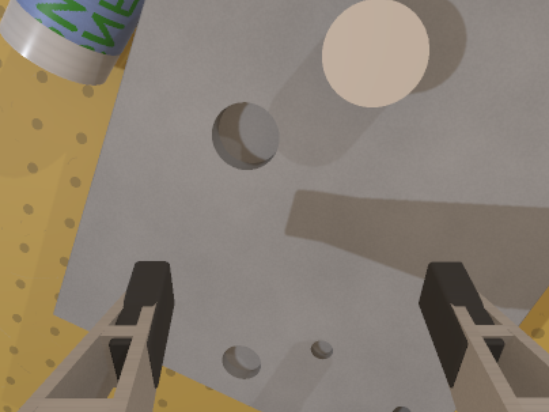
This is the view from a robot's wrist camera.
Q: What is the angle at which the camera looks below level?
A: Approx. 68°.
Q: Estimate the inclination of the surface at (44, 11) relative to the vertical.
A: Approx. 89°.
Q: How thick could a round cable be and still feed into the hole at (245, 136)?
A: Approx. 2 centimeters.
